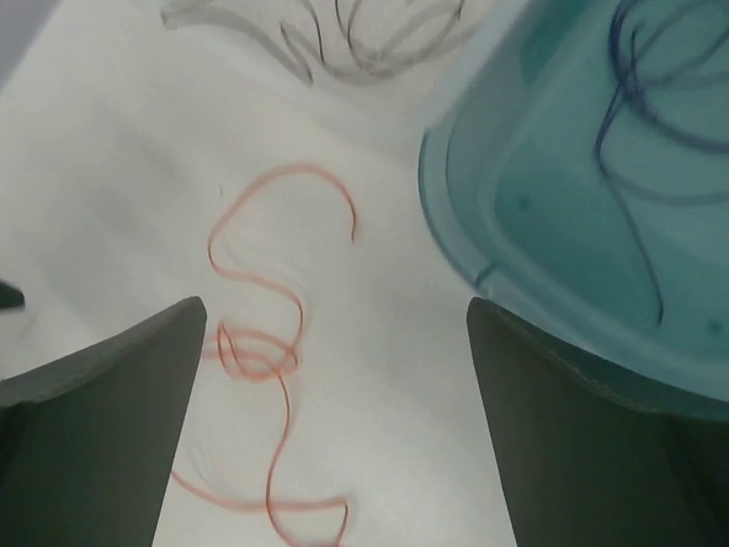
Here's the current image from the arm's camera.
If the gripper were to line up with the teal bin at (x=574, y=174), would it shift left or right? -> I'm going with right.
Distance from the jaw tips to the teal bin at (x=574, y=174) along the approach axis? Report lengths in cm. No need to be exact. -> 16 centimetres more.
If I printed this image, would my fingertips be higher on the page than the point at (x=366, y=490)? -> Yes.
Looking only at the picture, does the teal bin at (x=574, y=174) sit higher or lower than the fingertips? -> The teal bin at (x=574, y=174) is higher in the picture.
